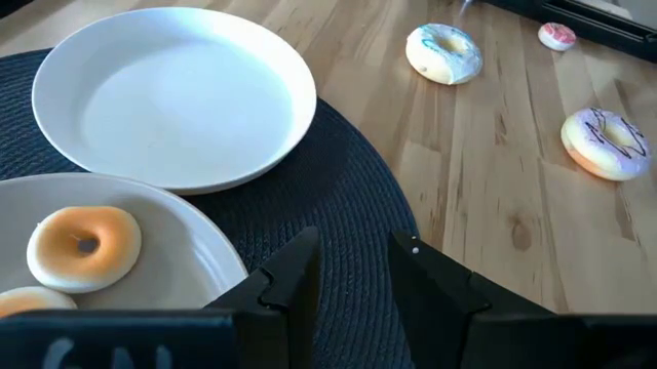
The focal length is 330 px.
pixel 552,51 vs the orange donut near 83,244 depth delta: 28.3 cm
